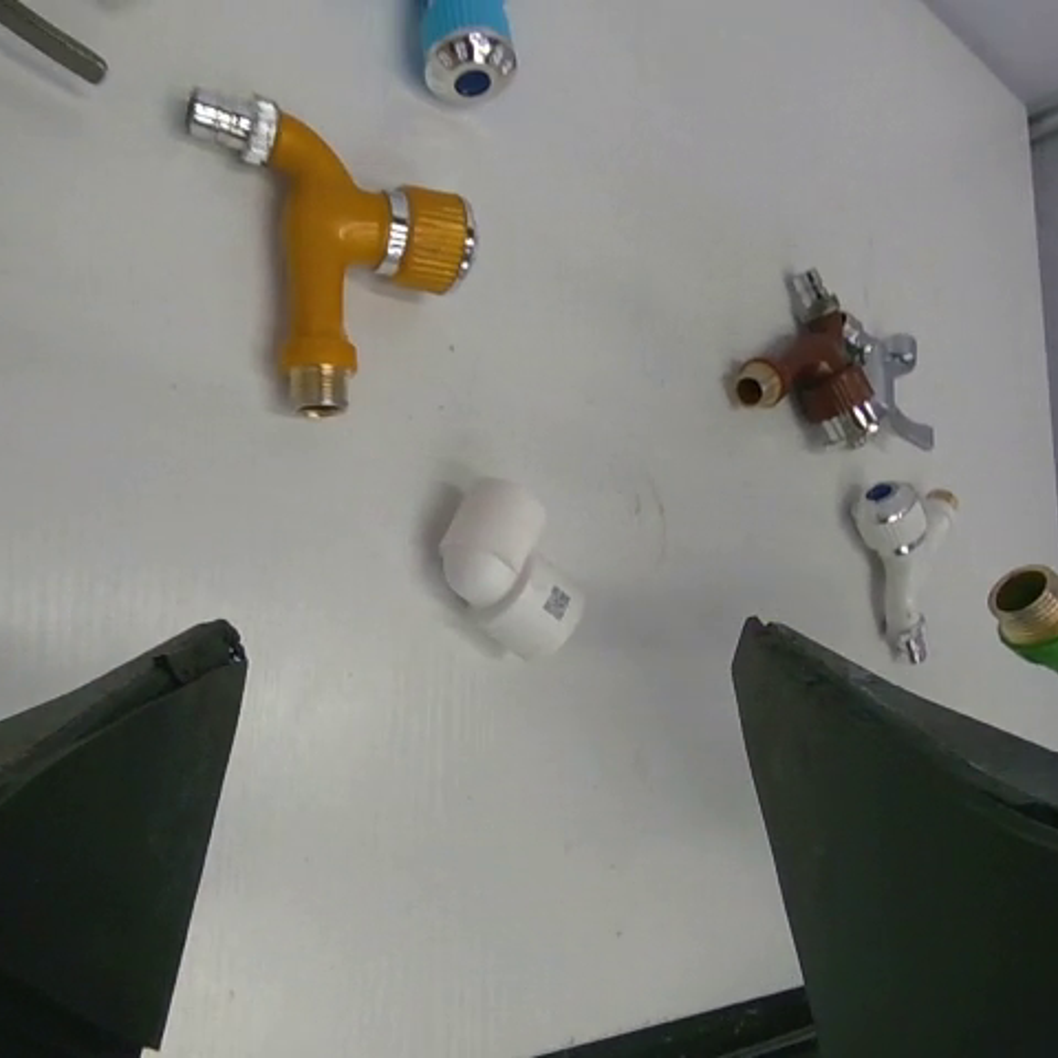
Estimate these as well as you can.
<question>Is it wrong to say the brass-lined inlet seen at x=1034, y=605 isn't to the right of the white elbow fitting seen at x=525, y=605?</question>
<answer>yes</answer>
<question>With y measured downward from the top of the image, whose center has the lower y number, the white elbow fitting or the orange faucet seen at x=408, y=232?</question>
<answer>the orange faucet</answer>
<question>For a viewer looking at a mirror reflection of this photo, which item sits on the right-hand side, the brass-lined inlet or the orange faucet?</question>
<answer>the orange faucet</answer>
